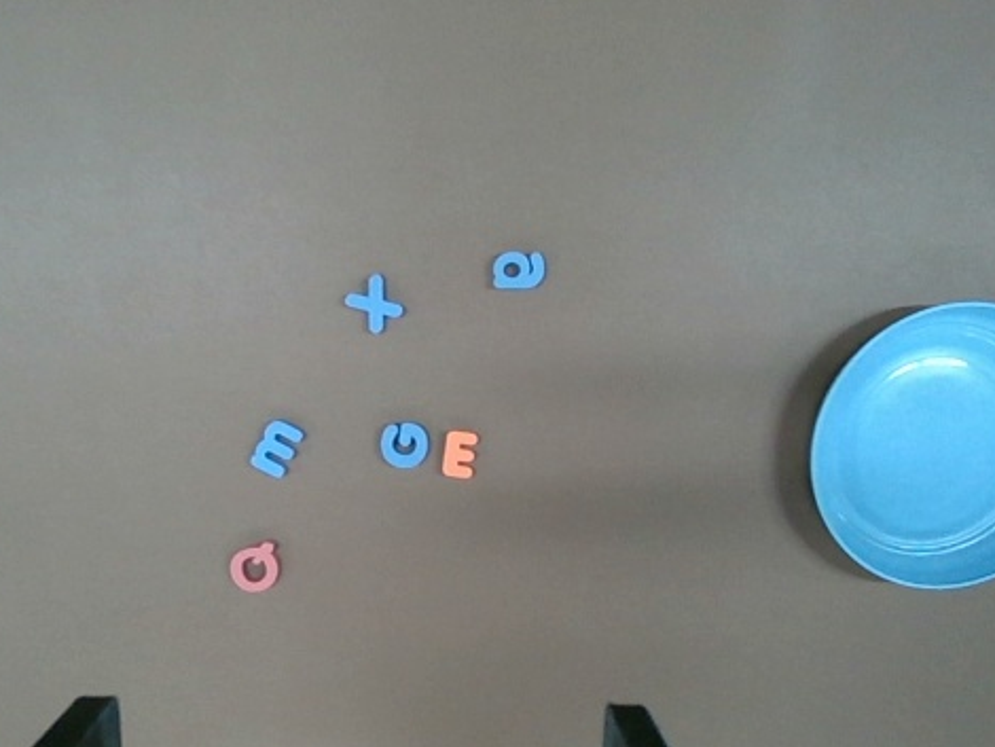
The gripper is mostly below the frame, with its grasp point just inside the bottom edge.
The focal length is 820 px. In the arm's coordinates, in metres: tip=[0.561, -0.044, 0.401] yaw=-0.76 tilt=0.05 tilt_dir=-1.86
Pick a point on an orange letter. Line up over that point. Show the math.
Orange letter: at (458, 451)
Spot straight below the gripper: (387, 446)
Error right in the picture: about 0.049 m
Error up in the picture: about -0.005 m
Picture right, in the arm's axes = (cos(yaw), sin(yaw)) = (cos(-0.76), sin(-0.76)) = (0.725, -0.689)
Picture up, in the arm's axes = (-sin(yaw), cos(yaw)) = (0.689, 0.725)
Move = error right * picture right + error up * picture up = 0.049 * (0.725, -0.689) + (-0.005) * (0.689, 0.725) = (0.032, -0.037) m
Target = tip + move = (0.561, -0.044) + (0.032, -0.037) = (0.593, -0.081) m
Length of the move = sqrt(0.032^2 + (-0.037)^2) = 0.049 m
Lined up already (within 0.02 m)? 0.049 >= 0.02, so no
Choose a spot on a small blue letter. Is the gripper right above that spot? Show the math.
Small blue letter: at (278, 441)
Spot straight below the gripper: (387, 446)
Error right in the picture: about -0.074 m
Error up in the picture: about 0.005 m
Picture right, in the arm's axes = (cos(yaw), sin(yaw)) = (cos(-0.76), sin(-0.76)) = (0.725, -0.689)
Picture up, in the arm's axes = (-sin(yaw), cos(yaw)) = (0.689, 0.725)
Move = error right * picture right + error up * picture up = -0.074 * (0.725, -0.689) + 0.005 * (0.689, 0.725) = (-0.050, 0.055) m
Target = tip + move = (0.561, -0.044) + (-0.050, 0.055) = (0.511, 0.011) m
Length of the move = sqrt((-0.050)^2 + 0.055^2) = 0.074 m
Lined up (within 0.02 m)? 0.074 >= 0.02, so no
